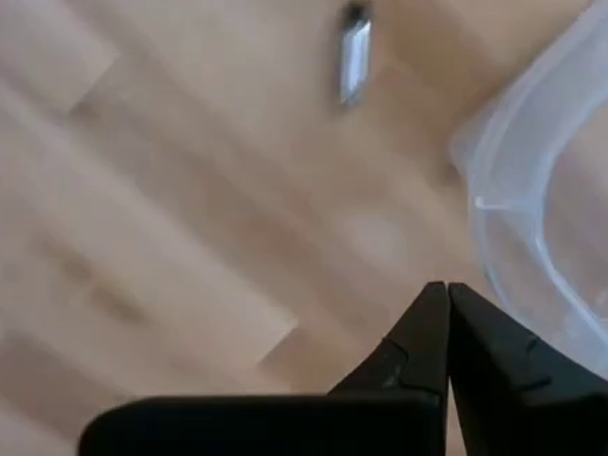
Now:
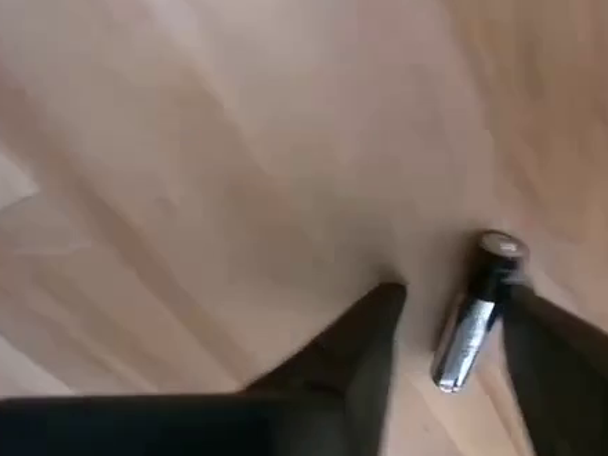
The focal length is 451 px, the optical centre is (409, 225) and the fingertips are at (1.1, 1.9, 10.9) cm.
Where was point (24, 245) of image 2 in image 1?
[113, 96]
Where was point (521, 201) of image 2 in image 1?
out of view
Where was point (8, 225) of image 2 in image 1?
[105, 85]
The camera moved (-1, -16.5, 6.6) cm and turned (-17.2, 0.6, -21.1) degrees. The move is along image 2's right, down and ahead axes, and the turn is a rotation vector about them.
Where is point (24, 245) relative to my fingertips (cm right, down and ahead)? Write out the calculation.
Match in image 1: (113, 96)
Lens distortion: small
Without the rotation = (113, 96) rotated by (17.2, -0.6, 21.1) degrees = (156, -196)
Disparity in y = -196 - 245 = -441 px
Pixels from centre = -196 - 225 = -421 px
Depth = (focal length * move down - pixels from centre * move ahead) / disparity = (451 * (-16.5) - (-421) * 6.6) / (-441) = (-7441.5 - (-2778.6)) / (-441) = -4662.9 / (-441) = 10.6 cm
Right of the camera ~ -9.2 cm
Down from the camera ~ 0.5 cm
Offset = (right, down, depth) - fingertips = (-9.2, 0.5, 10.6) - (1.1, 1.9, 10.9) = (-10.3, -1.4, -0.3) cm
Between the fingers? no
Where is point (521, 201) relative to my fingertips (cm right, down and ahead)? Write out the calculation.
Match in image 1: out of view, so can't triangulate
Depth ~ 9.1 cm
Right of the camera = (x - centre x) * depth / focal length = (521 - 409) * 9.1 / 451 = 2.3 cm
Down from the camera = (y - centre y) * depth / focal length = (201 - 225) * 9.1 / 451 = -0.5 cm
Offset = (right, down, depth) - fingertips = (2.3, -0.5, 9.1) - (1.1, 1.9, 10.9) = (1.2, -2.4, -1.8) cm
Between the fingers? no
